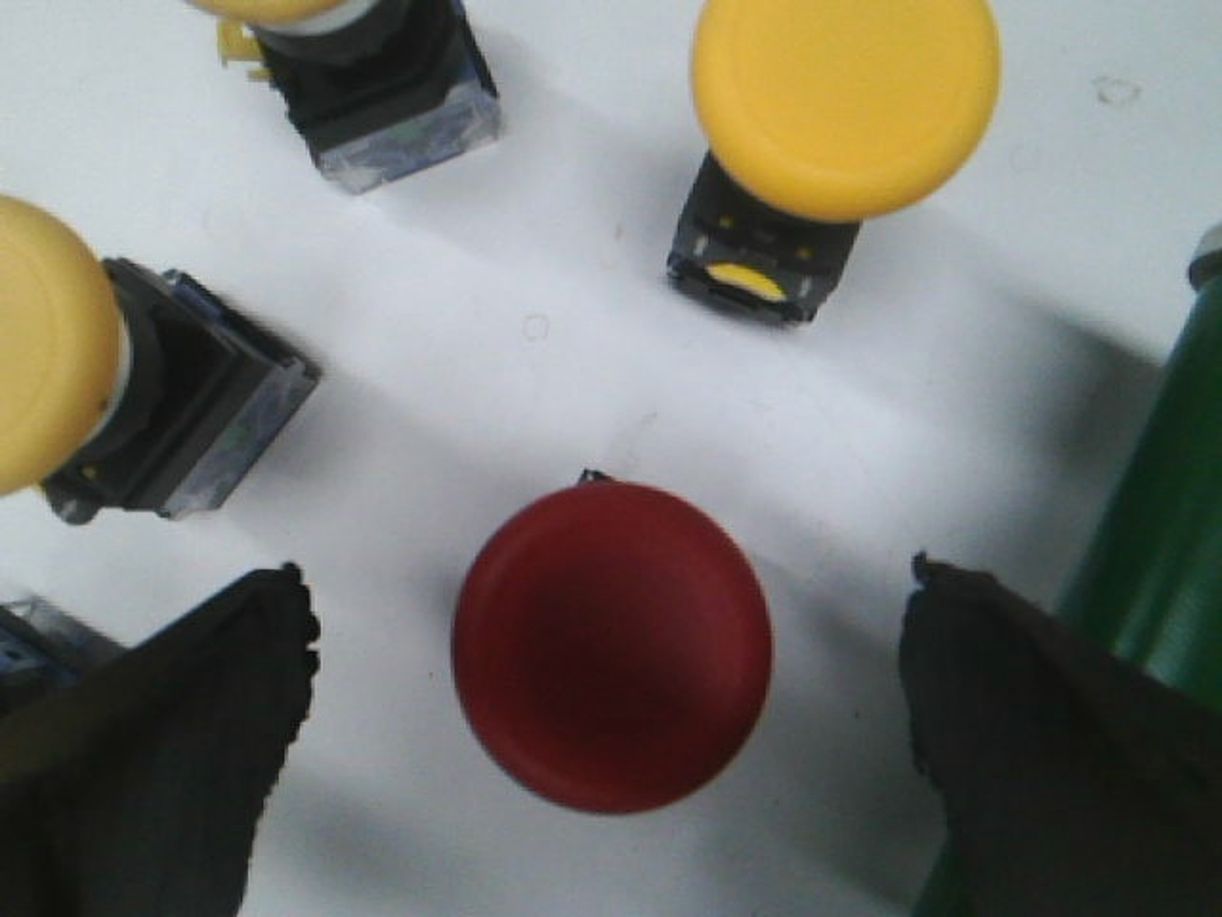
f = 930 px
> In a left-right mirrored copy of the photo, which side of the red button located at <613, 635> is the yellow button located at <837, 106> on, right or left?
left
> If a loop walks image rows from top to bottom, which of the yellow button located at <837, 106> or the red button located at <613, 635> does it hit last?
the red button
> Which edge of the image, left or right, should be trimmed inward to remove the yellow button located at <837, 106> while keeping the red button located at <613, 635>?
right
